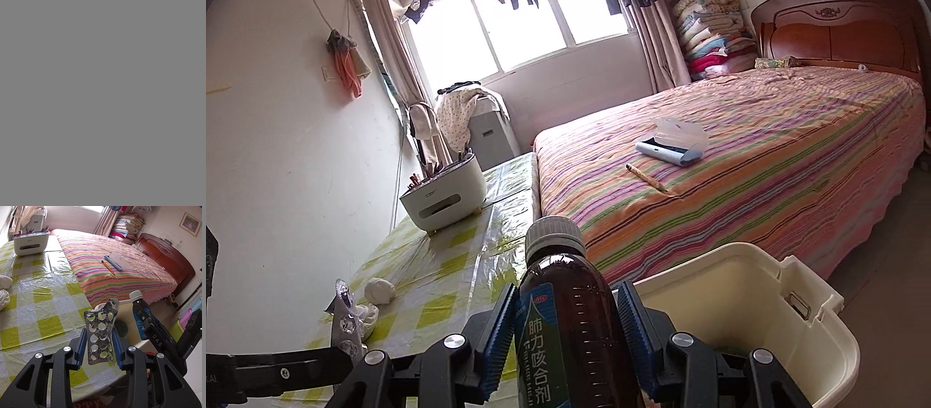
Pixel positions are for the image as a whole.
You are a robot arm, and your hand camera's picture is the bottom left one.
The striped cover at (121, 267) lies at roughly 49.9 centimetres from the camera.
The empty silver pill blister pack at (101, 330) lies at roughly 12.0 centimetres from the camera.
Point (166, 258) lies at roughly 155.9 centimetres from the camera.
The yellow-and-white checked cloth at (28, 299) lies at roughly 21.4 centimetres from the camera.
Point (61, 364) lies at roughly 5.7 centimetres from the camera.
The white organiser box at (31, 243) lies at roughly 28.8 centimetres from the camera.
